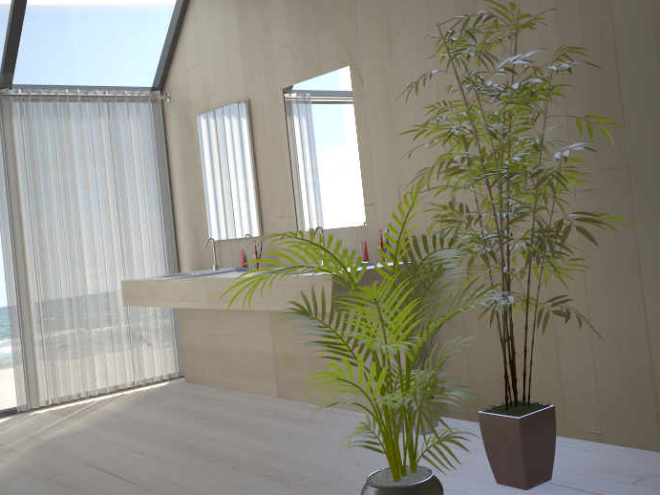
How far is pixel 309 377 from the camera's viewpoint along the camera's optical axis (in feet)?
16.0

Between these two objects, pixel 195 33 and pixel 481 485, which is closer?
pixel 481 485

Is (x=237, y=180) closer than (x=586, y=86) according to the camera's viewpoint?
No

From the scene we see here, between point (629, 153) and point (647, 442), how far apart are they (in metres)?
1.13

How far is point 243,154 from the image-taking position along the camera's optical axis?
213 inches

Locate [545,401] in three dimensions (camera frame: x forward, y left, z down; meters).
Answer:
(3.68, -0.94, 0.67)

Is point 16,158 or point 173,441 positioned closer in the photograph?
point 173,441

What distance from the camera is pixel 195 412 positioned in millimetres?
5031

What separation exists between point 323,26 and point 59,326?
2.68 metres

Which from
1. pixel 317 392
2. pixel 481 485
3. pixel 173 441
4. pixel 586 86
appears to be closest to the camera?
pixel 481 485

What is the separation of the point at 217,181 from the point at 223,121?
0.41 m

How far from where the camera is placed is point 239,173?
548 cm

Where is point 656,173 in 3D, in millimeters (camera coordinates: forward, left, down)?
(3126, -1232, -278)

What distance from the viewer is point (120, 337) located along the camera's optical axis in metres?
5.93

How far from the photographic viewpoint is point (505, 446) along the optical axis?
3032 millimetres

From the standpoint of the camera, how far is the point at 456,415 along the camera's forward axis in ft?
13.6

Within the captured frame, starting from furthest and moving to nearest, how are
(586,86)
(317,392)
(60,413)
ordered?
(60,413) > (317,392) > (586,86)

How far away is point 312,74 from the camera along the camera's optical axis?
188 inches

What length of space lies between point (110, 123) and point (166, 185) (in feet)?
1.93

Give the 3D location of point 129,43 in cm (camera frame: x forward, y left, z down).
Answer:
(1593, 377, -384)

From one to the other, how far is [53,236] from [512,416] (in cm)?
370

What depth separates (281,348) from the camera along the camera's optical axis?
5.08 meters

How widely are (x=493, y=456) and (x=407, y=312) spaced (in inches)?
33.7
